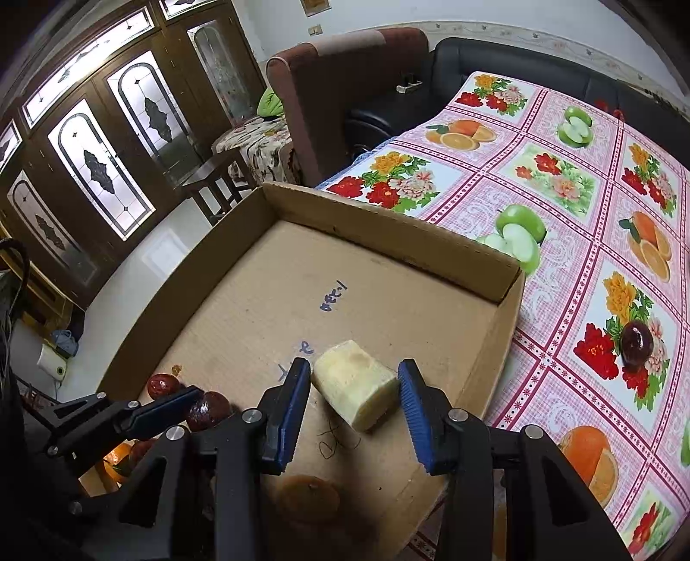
Input: Camera-to-spot at pixel [358, 270] range? Report lengths in mm.
Output: 175 millimeters.
Input: Camera-to-spot at pixel [347, 294] range? Report lengths in mm.
Output: 167 millimeters.
Input: Camera-to-spot at pixel [357, 395] range? Report lengths in mm.
Output: 104 millimeters.
Input: Camera-to-spot at pixel [164, 147] range? Report lengths in mm.
Output: 1862 millimeters.
